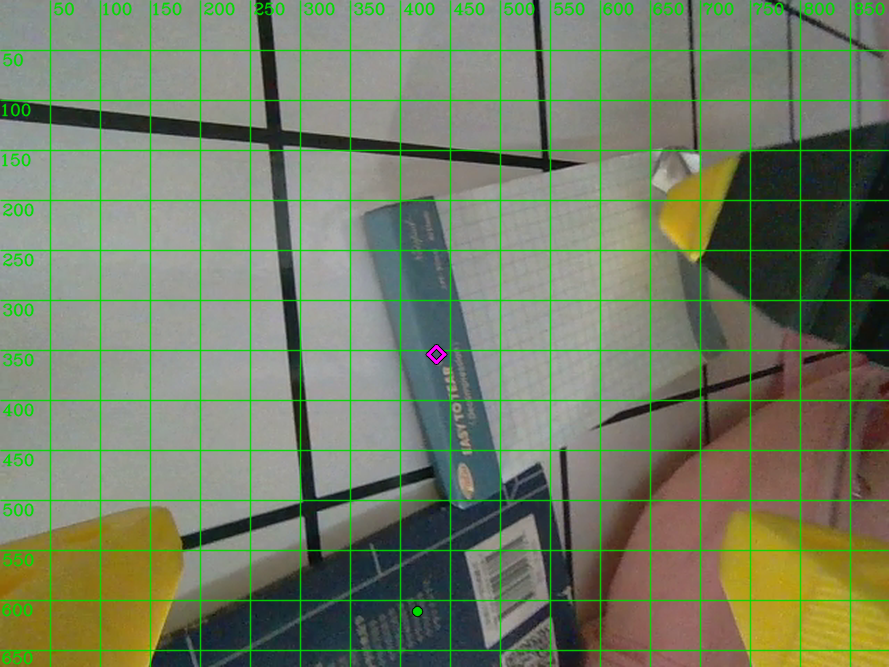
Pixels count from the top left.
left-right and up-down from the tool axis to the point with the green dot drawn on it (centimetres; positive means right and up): [-1, -7]
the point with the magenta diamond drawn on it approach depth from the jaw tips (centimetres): 7
